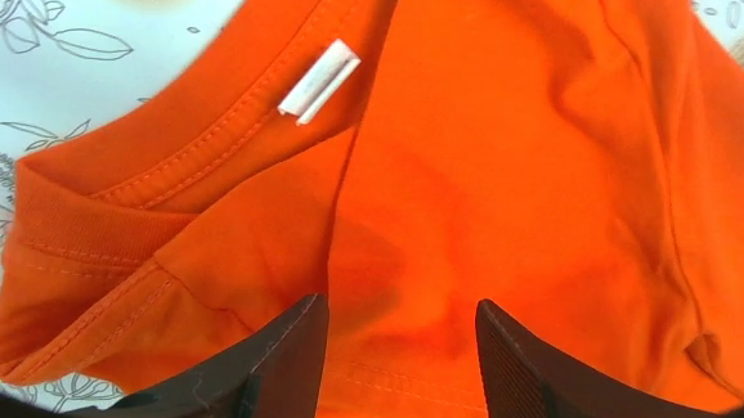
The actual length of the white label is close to 3 centimeters.
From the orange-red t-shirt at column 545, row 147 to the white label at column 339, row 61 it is 8 centimeters.
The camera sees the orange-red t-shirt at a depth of 19 centimeters.
